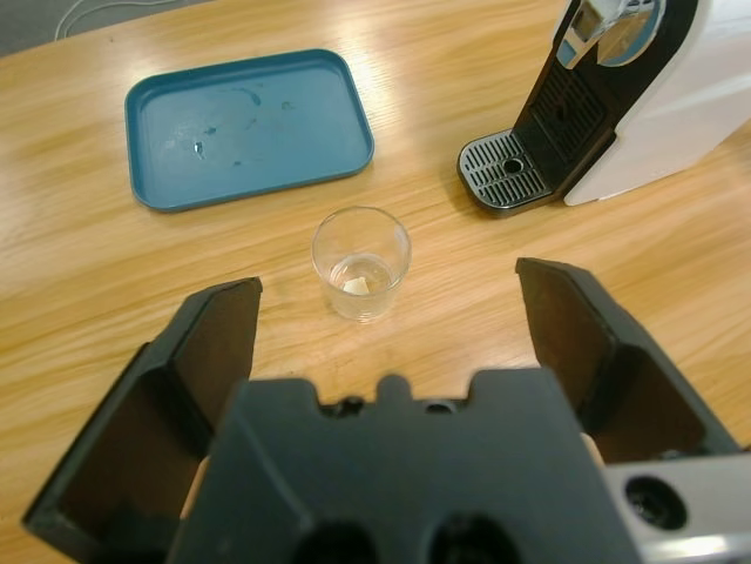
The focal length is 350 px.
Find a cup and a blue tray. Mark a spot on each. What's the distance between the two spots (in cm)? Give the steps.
Cup: at (360, 243), depth: about 33.8 cm
Blue tray: at (254, 126), depth: about 37.0 cm
Difference across the image: about 17.4 cm
Depth difference = 37.0 - 33.8 = 3.2 cm
Straight-line distance = sqrt(difference across the image^2 + depth difference^2) = sqrt(17.4^2 + 3.2^2) = 17.7 cm
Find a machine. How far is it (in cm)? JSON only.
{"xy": [642, 85], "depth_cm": 22.3}
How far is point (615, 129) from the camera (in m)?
0.259
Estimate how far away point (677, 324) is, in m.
0.334
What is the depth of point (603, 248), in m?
0.355
